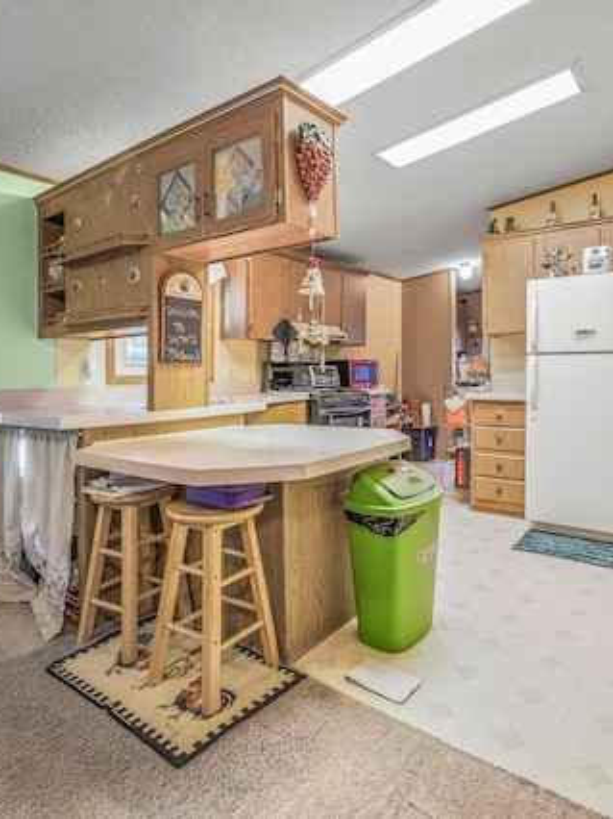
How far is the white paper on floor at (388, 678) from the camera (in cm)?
184.8
